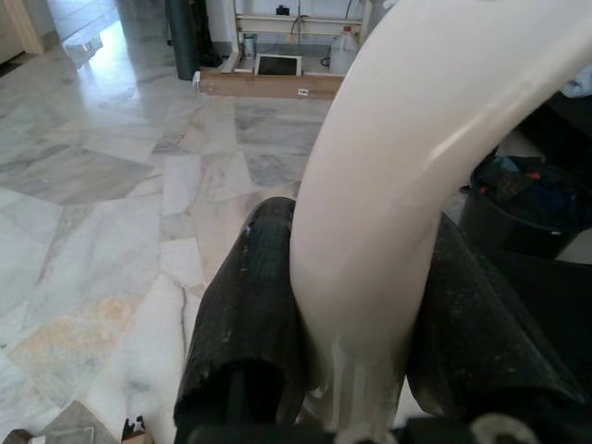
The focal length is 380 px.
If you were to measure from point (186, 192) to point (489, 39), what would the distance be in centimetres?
124.1

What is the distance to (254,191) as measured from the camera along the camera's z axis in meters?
1.255

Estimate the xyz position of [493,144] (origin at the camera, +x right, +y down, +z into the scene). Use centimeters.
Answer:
(4.3, -1.6, 8.1)

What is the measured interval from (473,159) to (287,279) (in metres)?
0.049

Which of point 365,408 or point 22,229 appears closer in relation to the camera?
point 365,408

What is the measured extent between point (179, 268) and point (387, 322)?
100.7cm

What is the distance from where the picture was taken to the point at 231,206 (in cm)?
119.7

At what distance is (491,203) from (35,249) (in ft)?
3.931

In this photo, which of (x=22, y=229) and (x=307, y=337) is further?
(x=22, y=229)

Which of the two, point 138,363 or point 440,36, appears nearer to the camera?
point 440,36

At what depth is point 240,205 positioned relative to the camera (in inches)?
47.30

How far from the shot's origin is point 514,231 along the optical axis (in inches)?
33.74

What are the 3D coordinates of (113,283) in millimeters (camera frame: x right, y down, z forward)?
(-471, 171, 966)

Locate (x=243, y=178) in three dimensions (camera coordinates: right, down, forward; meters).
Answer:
(-0.182, -0.132, 1.307)

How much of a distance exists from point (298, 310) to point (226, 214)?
1128mm

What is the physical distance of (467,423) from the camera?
77 millimetres

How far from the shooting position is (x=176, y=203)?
1.203 metres

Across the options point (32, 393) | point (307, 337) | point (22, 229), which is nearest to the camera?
point (307, 337)

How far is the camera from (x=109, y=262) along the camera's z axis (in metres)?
1.018

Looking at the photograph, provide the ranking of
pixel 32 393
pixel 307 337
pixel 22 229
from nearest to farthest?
pixel 307 337 → pixel 32 393 → pixel 22 229

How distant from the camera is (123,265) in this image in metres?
1.008

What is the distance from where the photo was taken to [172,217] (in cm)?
115.4

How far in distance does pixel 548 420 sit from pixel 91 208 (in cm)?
130.4
